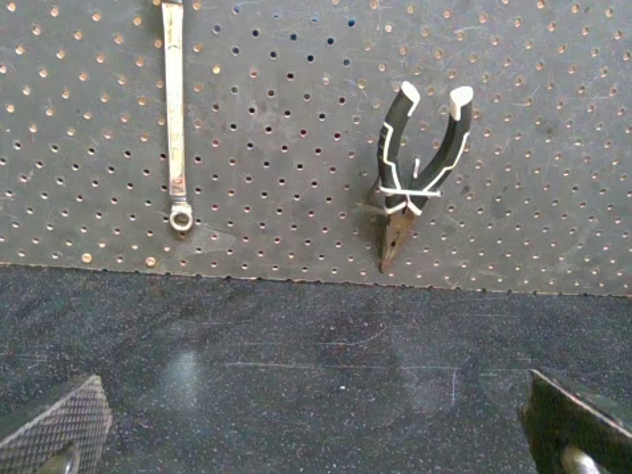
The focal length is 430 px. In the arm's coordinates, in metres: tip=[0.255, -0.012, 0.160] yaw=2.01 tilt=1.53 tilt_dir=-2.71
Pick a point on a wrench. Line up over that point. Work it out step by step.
Wrench: pixel (173, 106)
Going straight down, the gripper lands: below the picture
Offset right in the picture ≈ -0.112 m
Offset up in the picture ≈ 0.248 m
Picture right, in the arm's axes = (cos(yaw), sin(yaw)) = (cos(2.01), sin(2.01)) = (-0.425, 0.905)
Picture up, in the arm's axes = (-sin(yaw), cos(yaw)) = (-0.905, -0.425)
Move = offset right * picture right + offset up * picture up = -0.112 * (-0.425, 0.905) + 0.248 * (-0.905, -0.425) = (-0.177, -0.207) m
Target = tip + move = (0.255, -0.012) + (-0.177, -0.207) = (0.078, -0.219) m
Distance to move = sqrt((-0.177)^2 + (-0.207)^2) = 0.272 m
Lined up already (within 0.02 m)? 0.272 >= 0.02, so no
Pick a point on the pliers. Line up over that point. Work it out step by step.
Pliers: pixel (397, 213)
Going straight down, the gripper lands: below the picture
Offset right in the picture ≈ 0.065 m
Offset up in the picture ≈ 0.240 m
Picture right, in the arm's axes = (cos(yaw), sin(yaw)) = (cos(2.01), sin(2.01)) = (-0.425, 0.905)
Picture up, in the arm's axes = (-sin(yaw), cos(yaw)) = (-0.905, -0.425)
Move = offset right * picture right + offset up * picture up = 0.065 * (-0.425, 0.905) + 0.240 * (-0.905, -0.425) = (-0.245, -0.043) m
Target = tip + move = (0.255, -0.012) + (-0.245, -0.043) = (0.010, -0.055) m
Distance to move = sqrt((-0.245)^2 + (-0.043)^2) = 0.249 m
Lined up already (within 0.02 m)? 0.249 >= 0.02, so no
